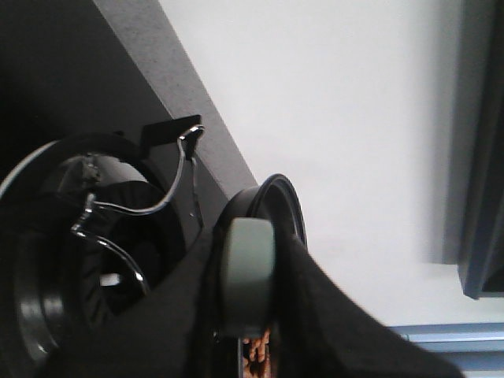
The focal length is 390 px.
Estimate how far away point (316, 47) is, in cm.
41.1
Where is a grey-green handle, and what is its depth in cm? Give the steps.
Pixel: (246, 268)
Opposite edges: (242, 337), (250, 217)
Apparent size = sqrt((250 - 242)^2 + (337 - 217)^2) = 120 px
True size: about 3.3 cm
Distance from the camera = focal length * true size / apparent size = 390 * 3.3 / 120 = 10.7 cm
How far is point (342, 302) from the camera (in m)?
0.079
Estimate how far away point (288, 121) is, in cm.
50.5
